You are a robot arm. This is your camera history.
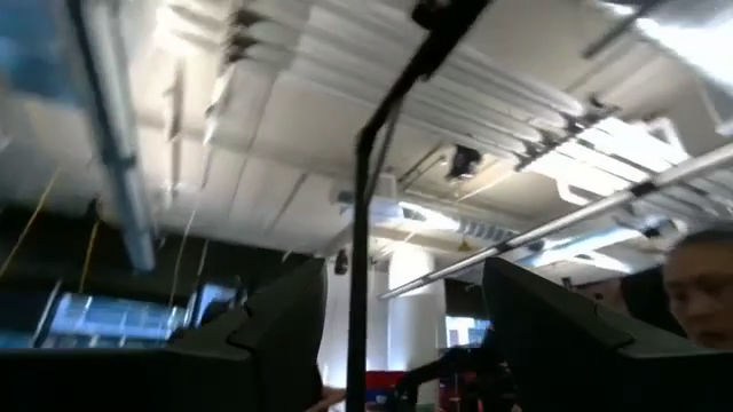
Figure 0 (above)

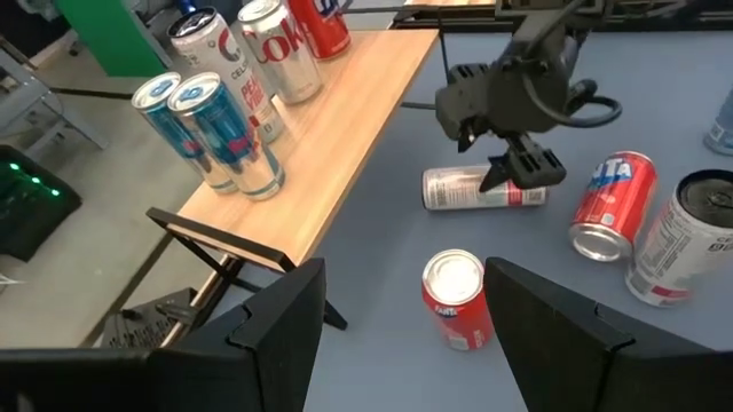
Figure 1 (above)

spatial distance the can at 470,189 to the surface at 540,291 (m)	0.39
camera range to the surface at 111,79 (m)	2.40
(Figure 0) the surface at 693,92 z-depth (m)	1.61
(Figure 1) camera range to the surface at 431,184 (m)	0.48
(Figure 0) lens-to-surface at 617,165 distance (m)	2.03
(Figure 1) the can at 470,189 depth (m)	0.46
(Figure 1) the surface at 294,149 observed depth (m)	0.41
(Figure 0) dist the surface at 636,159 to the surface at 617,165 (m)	0.09
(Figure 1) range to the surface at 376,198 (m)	0.54
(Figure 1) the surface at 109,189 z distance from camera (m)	1.80
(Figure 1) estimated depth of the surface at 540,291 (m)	0.08
